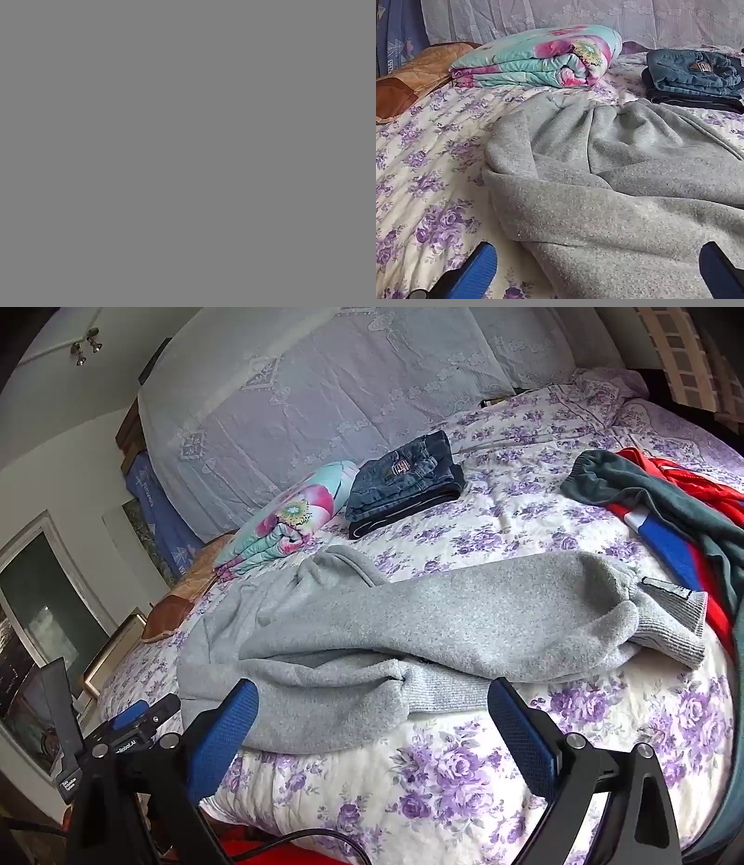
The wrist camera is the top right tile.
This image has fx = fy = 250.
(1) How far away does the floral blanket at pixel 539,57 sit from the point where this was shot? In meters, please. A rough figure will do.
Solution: about 0.59 m
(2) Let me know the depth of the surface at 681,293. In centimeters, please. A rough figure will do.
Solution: about 13 cm
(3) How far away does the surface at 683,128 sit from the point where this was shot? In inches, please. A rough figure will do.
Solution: about 14 in
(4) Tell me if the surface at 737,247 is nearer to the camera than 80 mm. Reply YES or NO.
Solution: NO
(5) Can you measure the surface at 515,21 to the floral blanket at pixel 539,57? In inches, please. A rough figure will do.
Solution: about 19 in
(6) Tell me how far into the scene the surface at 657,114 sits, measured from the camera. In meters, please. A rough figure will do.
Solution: about 0.37 m
